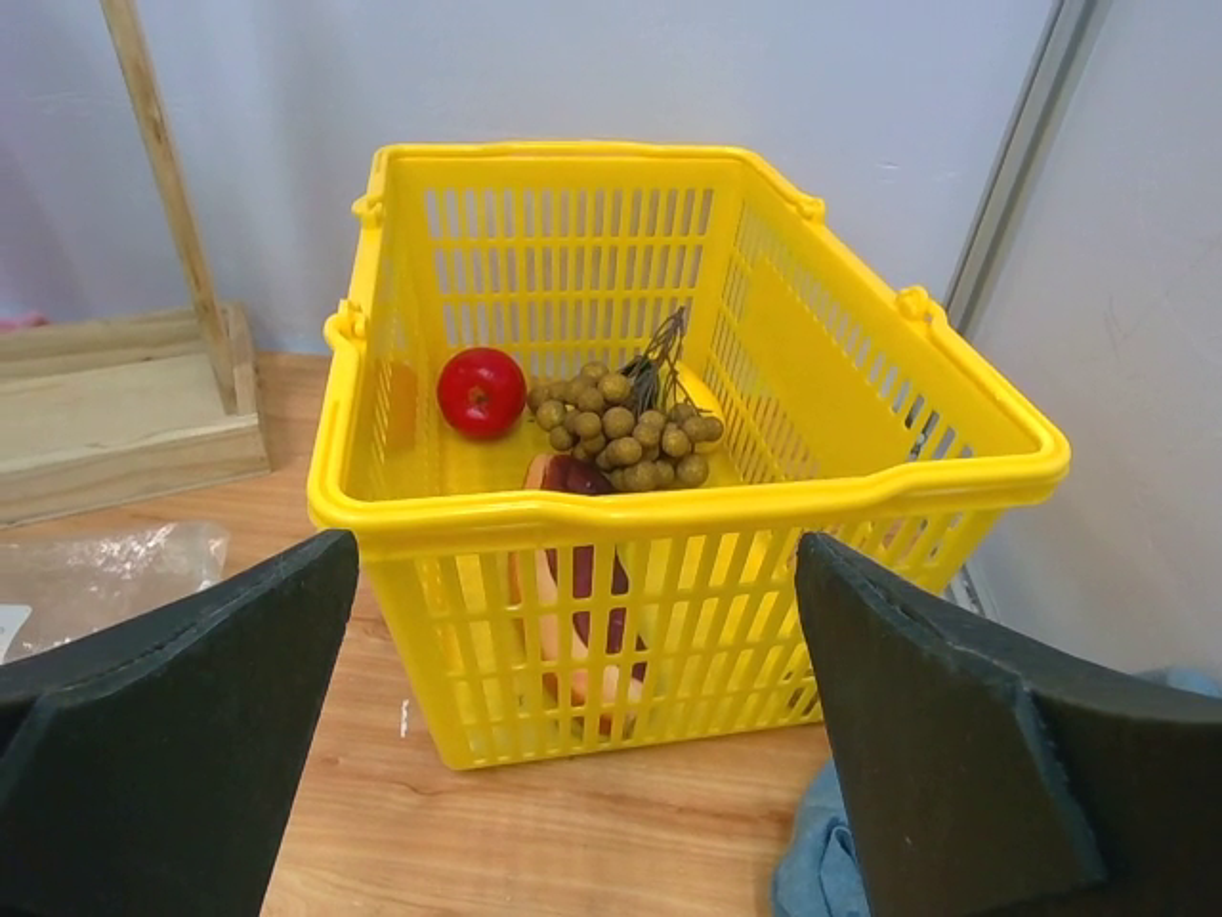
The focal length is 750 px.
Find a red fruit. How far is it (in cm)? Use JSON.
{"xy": [482, 383], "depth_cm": 64.2}
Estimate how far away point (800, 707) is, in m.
0.447
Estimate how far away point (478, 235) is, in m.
0.635
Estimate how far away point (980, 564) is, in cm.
65.1
